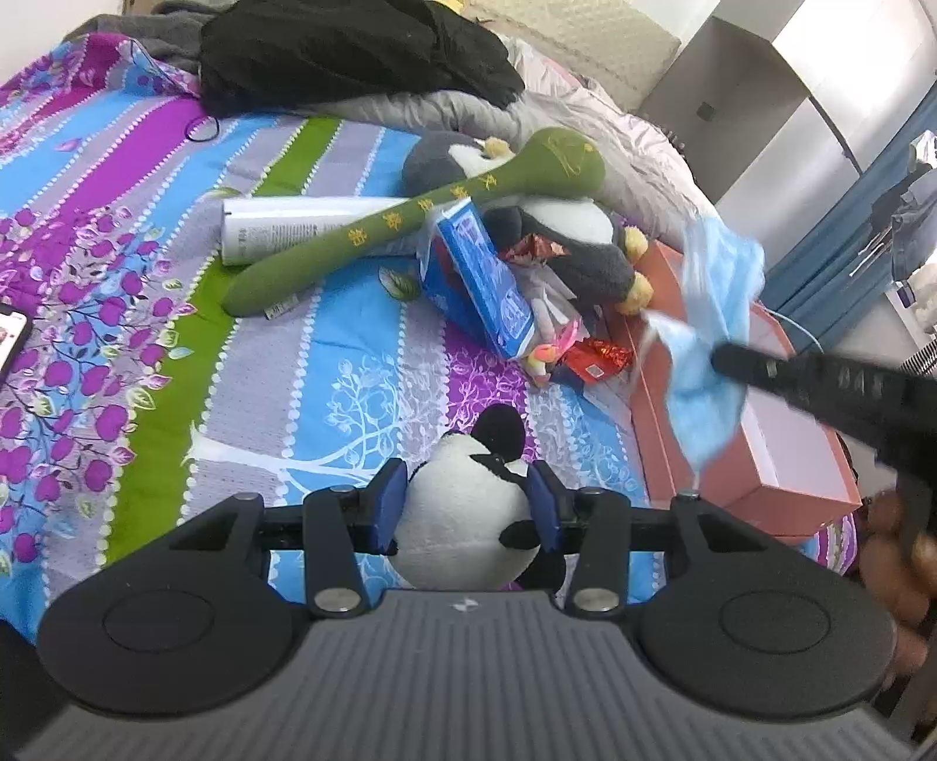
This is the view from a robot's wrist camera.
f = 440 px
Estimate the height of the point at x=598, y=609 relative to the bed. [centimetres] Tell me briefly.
The point at x=598, y=609 is 22.5 cm above the bed.
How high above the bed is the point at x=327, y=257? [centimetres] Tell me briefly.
Relative to the bed, the height of the point at x=327, y=257 is 3.0 cm.
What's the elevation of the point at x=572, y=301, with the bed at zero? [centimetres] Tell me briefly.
Relative to the bed, the height of the point at x=572, y=301 is 3.1 cm.
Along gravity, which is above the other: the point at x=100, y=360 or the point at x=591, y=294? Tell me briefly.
The one that's higher is the point at x=591, y=294.
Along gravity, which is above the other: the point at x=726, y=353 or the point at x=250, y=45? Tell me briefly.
The one that's higher is the point at x=726, y=353.
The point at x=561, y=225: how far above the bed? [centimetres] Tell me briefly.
The point at x=561, y=225 is 8.4 cm above the bed.
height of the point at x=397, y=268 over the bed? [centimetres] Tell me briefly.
Measured up from the bed, the point at x=397, y=268 is at 0.0 cm.
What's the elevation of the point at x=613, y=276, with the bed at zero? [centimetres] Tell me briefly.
The point at x=613, y=276 is 7.9 cm above the bed.
